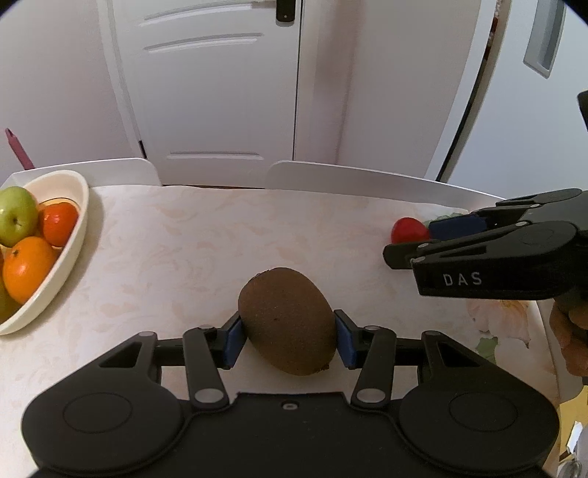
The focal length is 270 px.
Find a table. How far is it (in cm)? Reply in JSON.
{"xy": [206, 235], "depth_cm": 21.3}
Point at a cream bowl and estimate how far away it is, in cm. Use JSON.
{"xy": [82, 221], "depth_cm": 17.6}
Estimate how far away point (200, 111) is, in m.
1.025
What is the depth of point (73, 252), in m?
0.169
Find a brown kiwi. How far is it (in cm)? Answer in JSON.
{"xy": [289, 320], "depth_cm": 12.8}
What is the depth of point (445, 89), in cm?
22.5
